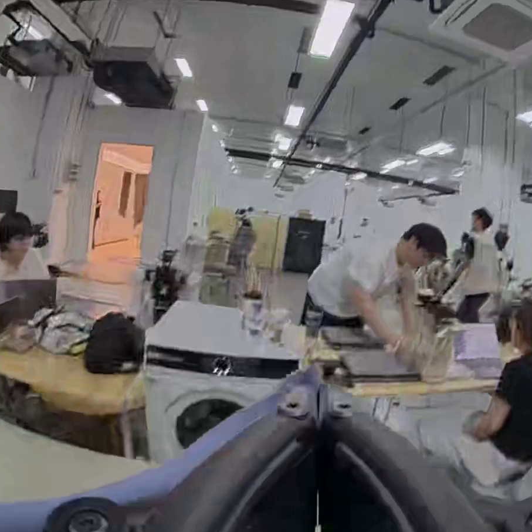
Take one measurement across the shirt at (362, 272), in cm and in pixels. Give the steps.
Physical size: about 55.4 cm
Endpoints: (316, 304), (395, 250)
Apparent size = sqrt((395 - 316)^2 + (304 - 250)^2) = 96 px
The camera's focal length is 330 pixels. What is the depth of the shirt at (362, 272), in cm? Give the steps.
Depth = focal length * physical size / apparent size = 330 * 55.4 / 96 = 190.4 cm
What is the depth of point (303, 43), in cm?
623.9
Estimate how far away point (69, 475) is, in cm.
61.8
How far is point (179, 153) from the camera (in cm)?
554.4
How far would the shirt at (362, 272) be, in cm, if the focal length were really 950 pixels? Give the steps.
Depth = focal length * physical size / apparent size = 950 * 55.4 / 96 = 548.2 cm
